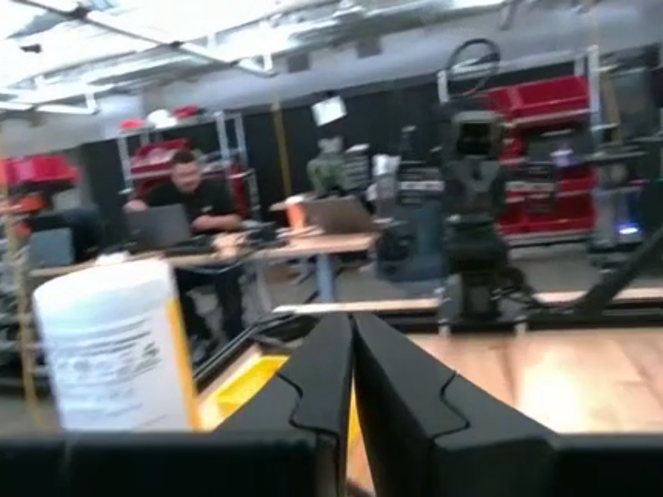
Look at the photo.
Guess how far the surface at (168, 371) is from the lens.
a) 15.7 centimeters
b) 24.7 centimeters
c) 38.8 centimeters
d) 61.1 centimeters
c
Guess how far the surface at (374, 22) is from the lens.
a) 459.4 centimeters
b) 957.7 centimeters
a
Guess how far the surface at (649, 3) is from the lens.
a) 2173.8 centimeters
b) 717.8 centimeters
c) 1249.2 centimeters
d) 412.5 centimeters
d
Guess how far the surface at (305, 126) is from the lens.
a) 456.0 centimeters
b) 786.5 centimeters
a
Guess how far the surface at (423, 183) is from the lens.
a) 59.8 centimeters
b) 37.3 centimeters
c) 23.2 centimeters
a
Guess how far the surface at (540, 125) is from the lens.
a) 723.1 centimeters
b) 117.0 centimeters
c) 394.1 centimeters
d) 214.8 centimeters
c
